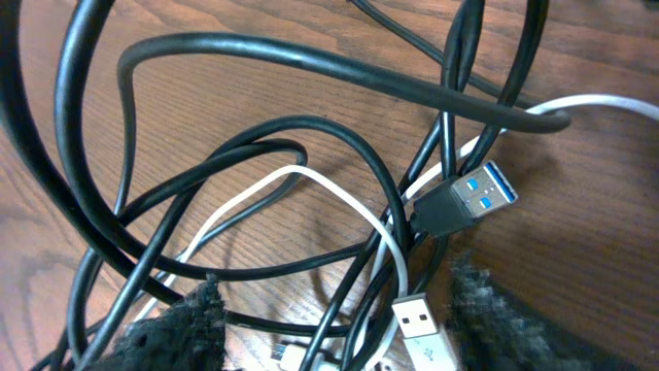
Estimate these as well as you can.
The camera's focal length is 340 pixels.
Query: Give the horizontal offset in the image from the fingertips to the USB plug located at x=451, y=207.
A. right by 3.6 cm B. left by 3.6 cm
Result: A.
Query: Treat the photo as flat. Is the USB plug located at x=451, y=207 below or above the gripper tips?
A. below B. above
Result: B.
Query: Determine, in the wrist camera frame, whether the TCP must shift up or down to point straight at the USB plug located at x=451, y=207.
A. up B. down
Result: A.
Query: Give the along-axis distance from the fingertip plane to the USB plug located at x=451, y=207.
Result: 1.3 cm
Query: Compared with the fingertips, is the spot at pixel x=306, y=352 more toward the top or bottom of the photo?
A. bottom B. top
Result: A.
